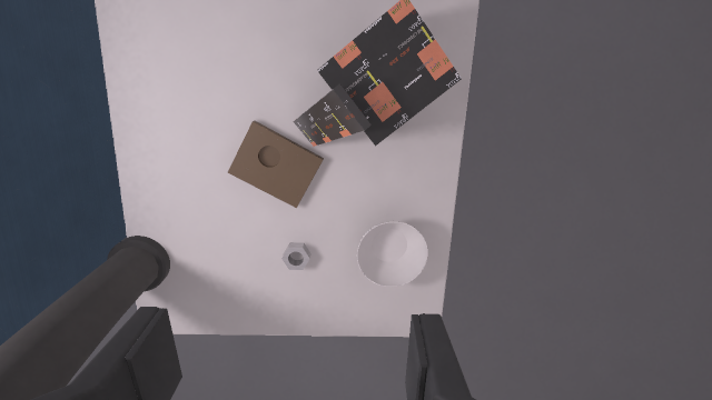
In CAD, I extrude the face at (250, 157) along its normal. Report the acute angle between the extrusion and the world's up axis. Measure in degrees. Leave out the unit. 0
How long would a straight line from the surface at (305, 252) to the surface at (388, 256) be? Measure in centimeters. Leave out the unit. 13.5
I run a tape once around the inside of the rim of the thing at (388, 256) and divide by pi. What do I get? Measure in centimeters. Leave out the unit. 10.6
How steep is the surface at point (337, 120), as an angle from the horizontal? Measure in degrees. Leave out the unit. 70
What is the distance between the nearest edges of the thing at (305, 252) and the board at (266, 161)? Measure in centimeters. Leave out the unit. 6.3
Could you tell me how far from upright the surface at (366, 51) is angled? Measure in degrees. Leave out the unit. 90
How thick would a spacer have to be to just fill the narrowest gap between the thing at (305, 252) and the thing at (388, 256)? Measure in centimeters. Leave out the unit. 7.6
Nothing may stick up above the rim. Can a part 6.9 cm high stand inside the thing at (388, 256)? no
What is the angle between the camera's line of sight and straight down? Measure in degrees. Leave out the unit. 17
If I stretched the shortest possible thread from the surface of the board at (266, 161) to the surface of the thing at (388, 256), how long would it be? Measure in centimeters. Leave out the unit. 10.9
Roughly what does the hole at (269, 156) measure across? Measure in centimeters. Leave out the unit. 3.2
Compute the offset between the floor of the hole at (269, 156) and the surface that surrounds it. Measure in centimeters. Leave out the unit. 0.8
